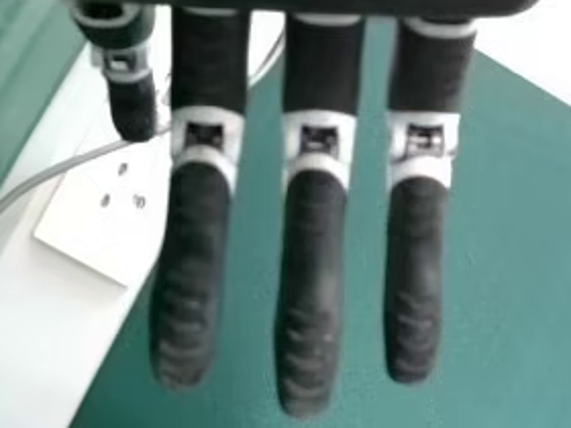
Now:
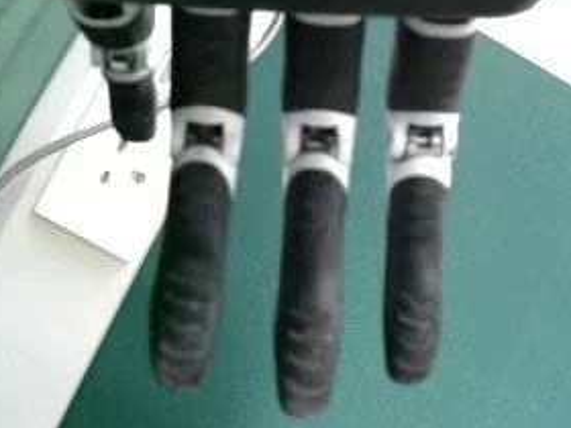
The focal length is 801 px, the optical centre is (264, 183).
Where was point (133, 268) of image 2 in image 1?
[132, 293]
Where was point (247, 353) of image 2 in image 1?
[248, 379]
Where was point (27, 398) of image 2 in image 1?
[24, 423]
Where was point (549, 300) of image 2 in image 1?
[554, 326]
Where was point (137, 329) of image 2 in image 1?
[136, 351]
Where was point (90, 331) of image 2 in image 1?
[89, 356]
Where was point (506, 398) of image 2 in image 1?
[510, 425]
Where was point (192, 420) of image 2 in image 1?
out of view
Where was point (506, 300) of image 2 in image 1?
[511, 326]
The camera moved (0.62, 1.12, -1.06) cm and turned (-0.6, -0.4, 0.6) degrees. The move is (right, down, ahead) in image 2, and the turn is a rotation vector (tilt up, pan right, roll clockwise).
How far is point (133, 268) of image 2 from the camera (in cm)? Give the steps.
Same point in image 1: (132, 293)
Lens distortion: small
With the camera's turn undone = (132, 293) rotated by (0.6, 0.4, -0.6) degrees = (139, 286)
Shift in y = 286 - 268 = 18 px
Pixels from centre = 286 - 183 = 103 px
Depth = (focal length × move down - pixels from centre × move ahead) / shift = (801 × 1.12 - 103 × (-1.06)) / 18 = (897.12 - (-109.18)) / 18 = 1006.3 / 18 = 55.9 cm
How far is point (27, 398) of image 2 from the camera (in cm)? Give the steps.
Same point in image 1: (24, 423)
Lens distortion: too large to triangulate
Depth by eye ≈ 52.5 cm
